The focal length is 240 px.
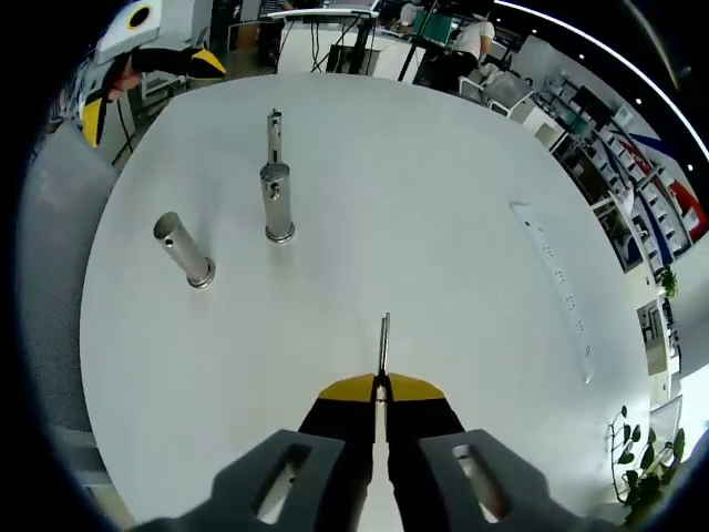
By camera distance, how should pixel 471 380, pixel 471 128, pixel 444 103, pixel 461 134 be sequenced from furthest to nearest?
pixel 444 103 > pixel 471 128 > pixel 461 134 > pixel 471 380

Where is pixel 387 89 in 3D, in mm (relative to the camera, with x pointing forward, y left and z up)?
(406, -40, 406)

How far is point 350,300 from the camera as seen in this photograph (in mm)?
178

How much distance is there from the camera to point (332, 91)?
0.343 meters

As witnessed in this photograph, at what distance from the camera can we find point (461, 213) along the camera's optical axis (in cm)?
25.8

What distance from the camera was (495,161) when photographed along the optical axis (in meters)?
0.367

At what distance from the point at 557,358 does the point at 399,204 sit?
271 millimetres

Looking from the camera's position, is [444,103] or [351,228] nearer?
[351,228]

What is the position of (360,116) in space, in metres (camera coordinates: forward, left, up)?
(0.310, 0.013, 0.241)

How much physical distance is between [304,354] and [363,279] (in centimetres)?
7.5

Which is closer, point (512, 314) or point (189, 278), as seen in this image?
point (189, 278)

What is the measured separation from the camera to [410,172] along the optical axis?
0.268 metres

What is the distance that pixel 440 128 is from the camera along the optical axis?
36.3 cm

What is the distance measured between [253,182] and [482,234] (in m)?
0.260

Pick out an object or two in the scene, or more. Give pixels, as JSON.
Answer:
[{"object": "cotter pin", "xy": [382, 338]}]

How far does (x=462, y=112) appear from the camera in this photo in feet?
1.505

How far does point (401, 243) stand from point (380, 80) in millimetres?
495

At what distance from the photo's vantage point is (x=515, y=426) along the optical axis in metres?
0.158
